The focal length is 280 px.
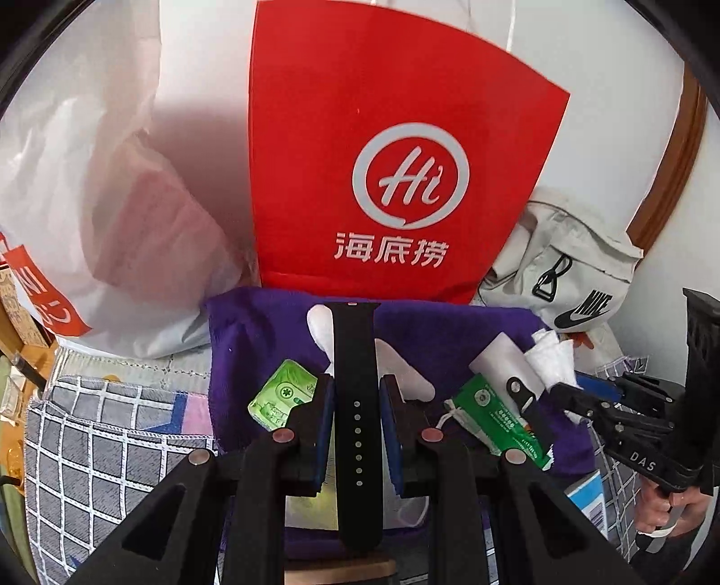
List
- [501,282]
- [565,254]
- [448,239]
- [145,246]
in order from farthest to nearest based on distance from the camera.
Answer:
[501,282] → [565,254] → [448,239] → [145,246]

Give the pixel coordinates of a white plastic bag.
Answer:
(91, 202)

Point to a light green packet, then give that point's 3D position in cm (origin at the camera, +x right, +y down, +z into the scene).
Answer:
(283, 396), at (-5.2, 6.0, 18.9)

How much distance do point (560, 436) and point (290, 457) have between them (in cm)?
28.0

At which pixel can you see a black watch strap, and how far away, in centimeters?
(355, 360), 13.3 centimeters

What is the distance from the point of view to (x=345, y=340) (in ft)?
0.455

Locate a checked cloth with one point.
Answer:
(104, 449)

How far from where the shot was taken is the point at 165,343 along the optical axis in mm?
190

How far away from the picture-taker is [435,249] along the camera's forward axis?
22.6 centimetres

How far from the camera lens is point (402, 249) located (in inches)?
8.77

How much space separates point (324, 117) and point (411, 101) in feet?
0.178

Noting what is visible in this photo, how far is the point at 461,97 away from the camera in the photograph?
126 millimetres

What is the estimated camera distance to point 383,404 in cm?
11.2

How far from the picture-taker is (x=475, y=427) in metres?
0.221

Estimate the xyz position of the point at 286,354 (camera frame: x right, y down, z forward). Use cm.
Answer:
(-6.2, 3.7, 24.1)

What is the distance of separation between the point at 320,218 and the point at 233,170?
0.137 meters

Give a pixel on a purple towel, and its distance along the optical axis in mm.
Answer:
(252,341), 221 mm

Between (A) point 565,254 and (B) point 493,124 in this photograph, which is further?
(A) point 565,254

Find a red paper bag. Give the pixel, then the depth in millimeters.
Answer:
(386, 180), 173 millimeters

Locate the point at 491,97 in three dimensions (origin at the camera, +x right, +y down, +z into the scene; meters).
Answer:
(0.089, -0.141, 0.124)

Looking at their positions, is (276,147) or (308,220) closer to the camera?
(276,147)

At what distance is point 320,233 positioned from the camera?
0.206 metres

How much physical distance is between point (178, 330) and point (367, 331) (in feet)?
0.518
